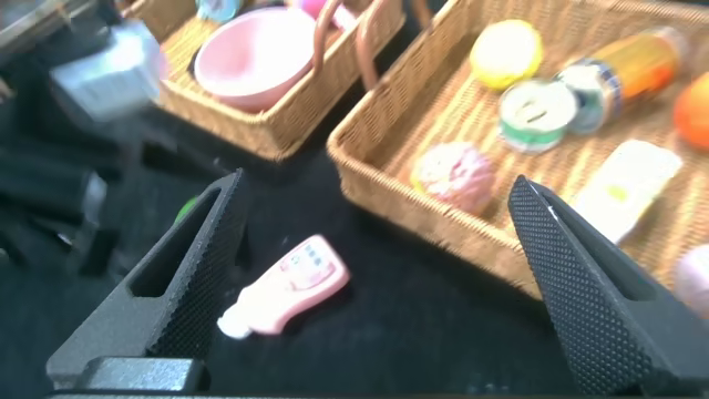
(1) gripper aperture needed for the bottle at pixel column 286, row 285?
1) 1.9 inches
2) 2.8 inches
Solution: 1
